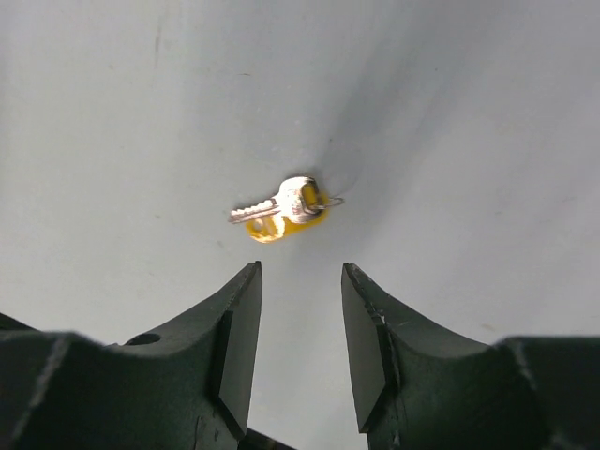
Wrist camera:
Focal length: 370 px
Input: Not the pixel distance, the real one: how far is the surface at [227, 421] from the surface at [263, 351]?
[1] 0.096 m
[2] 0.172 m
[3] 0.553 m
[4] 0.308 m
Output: [2] 0.172 m
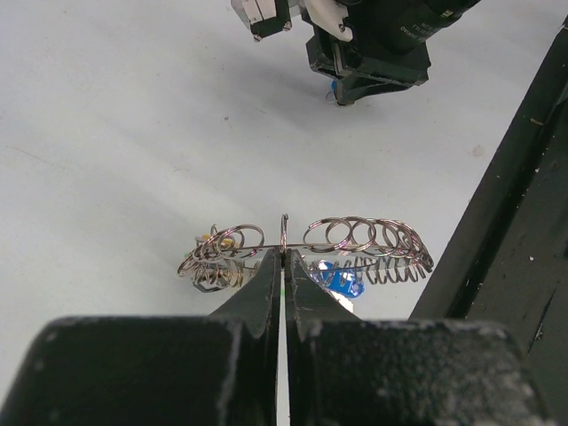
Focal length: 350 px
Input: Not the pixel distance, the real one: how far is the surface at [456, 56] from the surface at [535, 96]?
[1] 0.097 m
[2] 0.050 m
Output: [1] 0.097 m
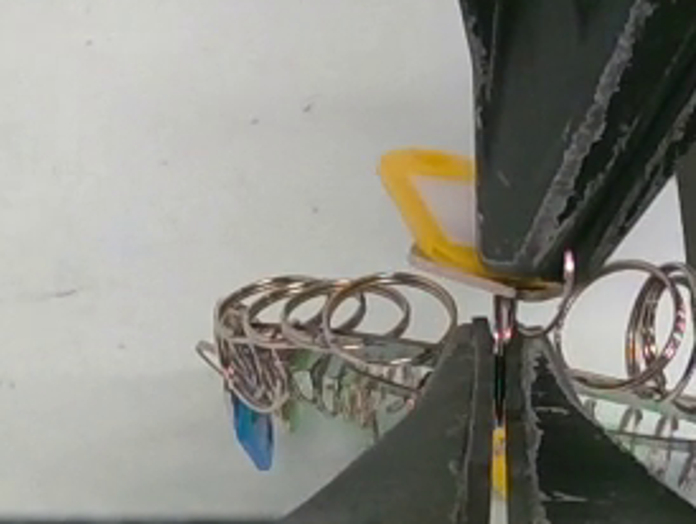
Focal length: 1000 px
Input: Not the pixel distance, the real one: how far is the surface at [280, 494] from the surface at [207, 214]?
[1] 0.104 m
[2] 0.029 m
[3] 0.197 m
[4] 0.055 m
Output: [1] 0.104 m
